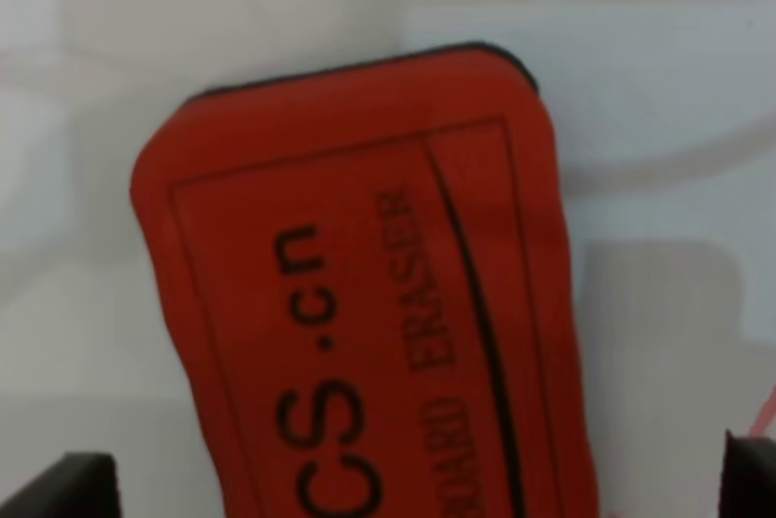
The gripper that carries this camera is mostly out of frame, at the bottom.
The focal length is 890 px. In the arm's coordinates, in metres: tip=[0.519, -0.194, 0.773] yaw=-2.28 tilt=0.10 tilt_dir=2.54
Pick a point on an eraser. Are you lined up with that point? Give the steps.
Eraser: pixel (361, 350)
Where the gripper would land: (418, 446)
Error right in the picture ≈ -0.008 m
Error up in the picture ≈ 0.016 m
Picture right, in the arm's axes = (cos(yaw), sin(yaw)) = (cos(-2.28), sin(-2.28)) = (-0.651, -0.759)
Picture up, in the arm's axes = (-sin(yaw), cos(yaw)) = (0.759, -0.651)
Move = error right × picture right + error up × picture up = -0.008 × (-0.651, -0.759) + 0.016 × (0.759, -0.651) = (0.017, -0.004) m
New position = tip + move = (0.519, -0.194) + (0.017, -0.004) = (0.536, -0.198) m
Distance to move = √(0.017² + (-0.004)²) = 0.017 m
Lined up (within 0.02 m)? 0.017 < 0.02, so yes
